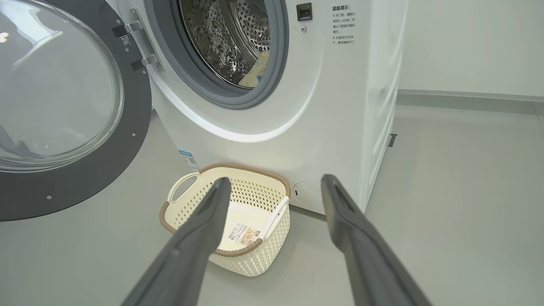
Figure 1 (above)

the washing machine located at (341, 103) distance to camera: 339 mm
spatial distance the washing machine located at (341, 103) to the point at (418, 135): 566 mm
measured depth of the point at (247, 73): 630 mm
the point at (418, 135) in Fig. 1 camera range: 751 mm
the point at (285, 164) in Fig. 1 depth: 498 mm
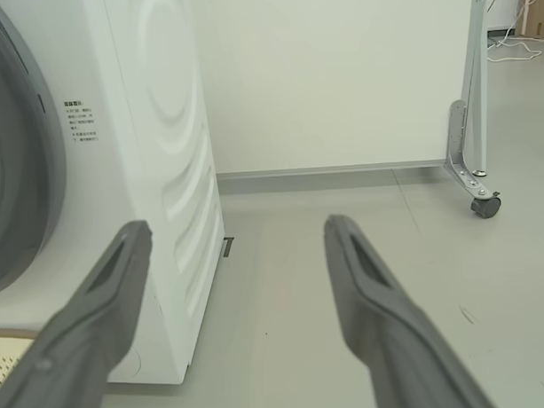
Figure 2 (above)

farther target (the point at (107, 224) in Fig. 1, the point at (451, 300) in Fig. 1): the point at (107, 224) in Fig. 1
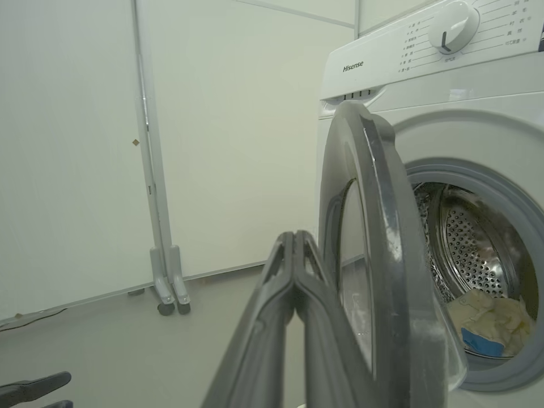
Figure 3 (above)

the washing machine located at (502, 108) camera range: 254 mm
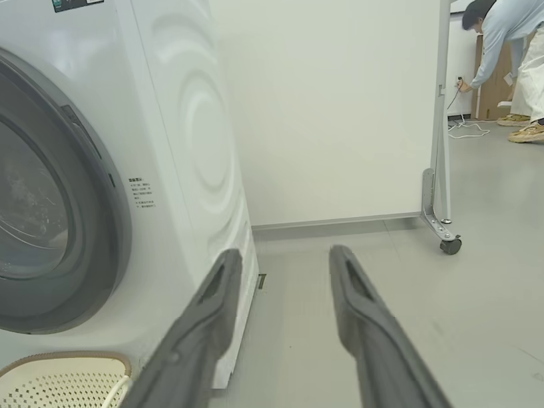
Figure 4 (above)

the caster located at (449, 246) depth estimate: 965 mm
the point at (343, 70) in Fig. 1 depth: 307 mm
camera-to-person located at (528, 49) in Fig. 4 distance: 2058 mm
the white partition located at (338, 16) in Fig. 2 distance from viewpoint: 971 mm
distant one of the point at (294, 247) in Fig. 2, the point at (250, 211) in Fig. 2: the point at (250, 211) in Fig. 2
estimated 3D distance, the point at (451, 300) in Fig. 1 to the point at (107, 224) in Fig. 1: 899 mm
